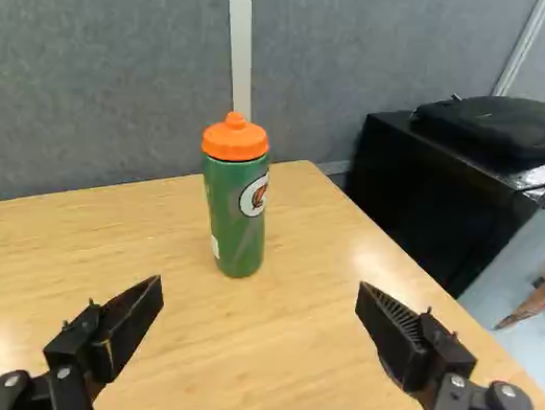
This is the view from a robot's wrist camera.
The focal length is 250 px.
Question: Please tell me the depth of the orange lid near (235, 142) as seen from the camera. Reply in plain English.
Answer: The estimated depth of the orange lid near (235, 142) from the camera is 24.7cm.

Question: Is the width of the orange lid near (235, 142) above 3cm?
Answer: Yes.

